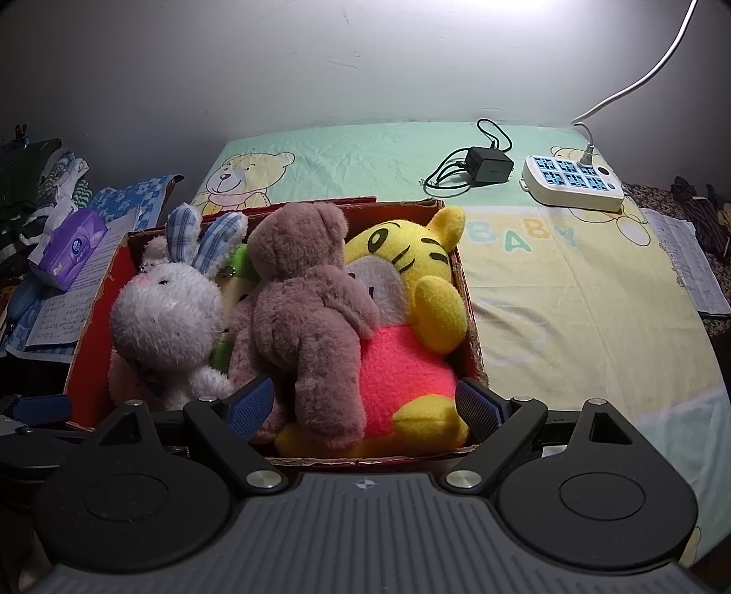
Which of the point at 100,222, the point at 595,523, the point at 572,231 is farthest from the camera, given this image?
the point at 100,222

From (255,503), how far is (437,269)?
17.6cm

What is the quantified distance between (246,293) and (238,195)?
0.324 m

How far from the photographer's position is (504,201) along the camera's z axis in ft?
1.462

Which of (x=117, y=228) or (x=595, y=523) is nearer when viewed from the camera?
(x=595, y=523)

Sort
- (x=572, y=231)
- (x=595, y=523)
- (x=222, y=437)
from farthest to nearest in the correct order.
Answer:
(x=572, y=231), (x=222, y=437), (x=595, y=523)

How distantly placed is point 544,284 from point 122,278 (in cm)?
44.0

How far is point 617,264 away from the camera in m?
0.368

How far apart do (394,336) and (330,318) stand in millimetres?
42

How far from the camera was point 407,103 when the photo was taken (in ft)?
1.863

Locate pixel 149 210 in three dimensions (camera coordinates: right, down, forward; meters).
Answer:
(-0.393, -0.155, 0.511)

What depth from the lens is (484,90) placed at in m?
0.537

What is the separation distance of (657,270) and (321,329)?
1.570ft

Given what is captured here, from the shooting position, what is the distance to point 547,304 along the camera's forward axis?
1.119 ft

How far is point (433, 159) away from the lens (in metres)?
0.512

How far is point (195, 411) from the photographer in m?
0.080

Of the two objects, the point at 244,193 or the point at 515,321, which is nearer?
the point at 515,321

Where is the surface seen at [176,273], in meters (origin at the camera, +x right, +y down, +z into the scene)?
(-0.114, -0.014, 0.181)

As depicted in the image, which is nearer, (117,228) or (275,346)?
(275,346)

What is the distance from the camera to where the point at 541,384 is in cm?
28.9

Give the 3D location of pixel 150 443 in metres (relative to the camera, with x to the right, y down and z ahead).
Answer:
(-0.051, 0.034, 0.062)

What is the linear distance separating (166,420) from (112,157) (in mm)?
832

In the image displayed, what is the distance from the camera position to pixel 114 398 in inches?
8.45
